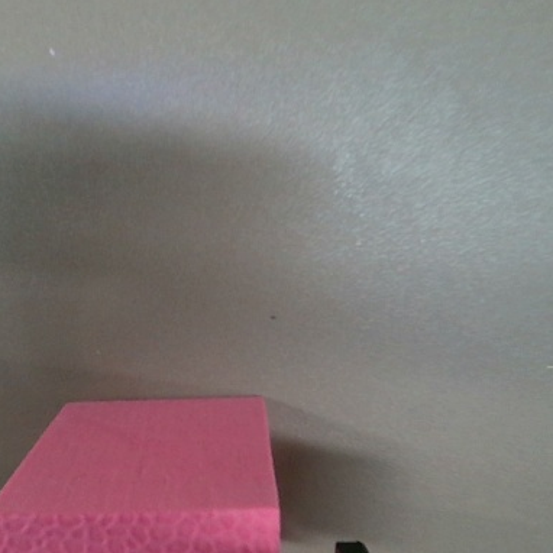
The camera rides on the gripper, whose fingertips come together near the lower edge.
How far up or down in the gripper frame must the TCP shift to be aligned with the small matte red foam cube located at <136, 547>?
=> up by 2.6 cm
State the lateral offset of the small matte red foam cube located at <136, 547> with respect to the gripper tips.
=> left by 0.4 cm
